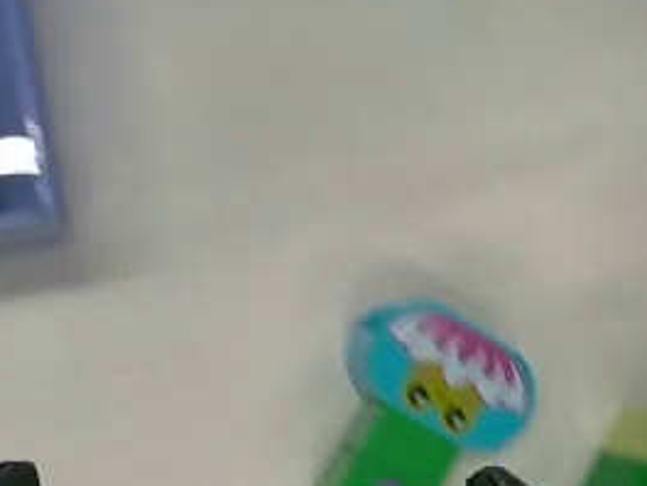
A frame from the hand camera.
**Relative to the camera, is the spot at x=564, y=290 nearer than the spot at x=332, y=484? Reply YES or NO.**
NO.

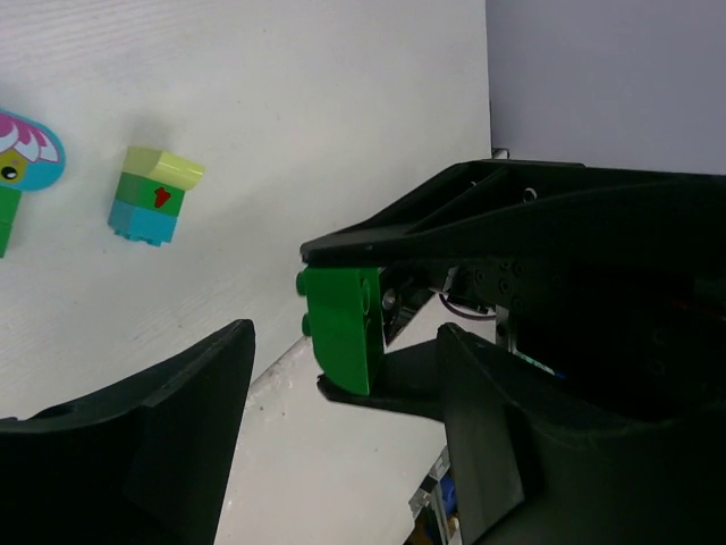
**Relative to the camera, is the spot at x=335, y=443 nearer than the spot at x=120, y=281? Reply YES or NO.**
NO.

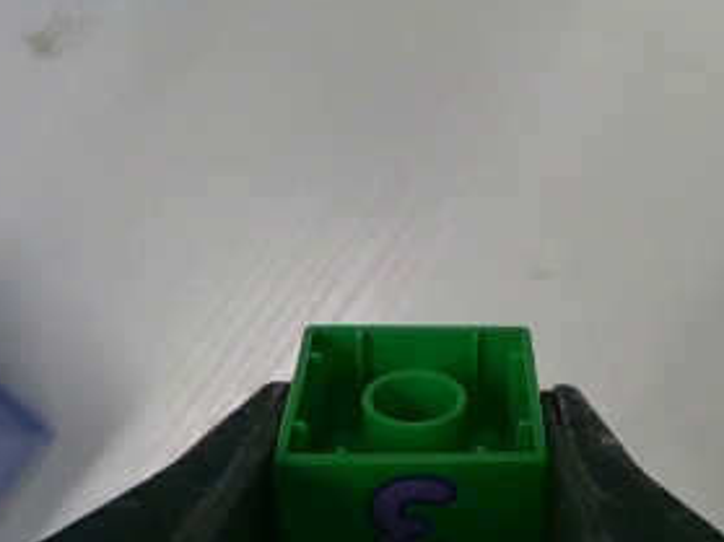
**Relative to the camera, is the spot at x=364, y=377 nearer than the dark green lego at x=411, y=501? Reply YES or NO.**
NO.

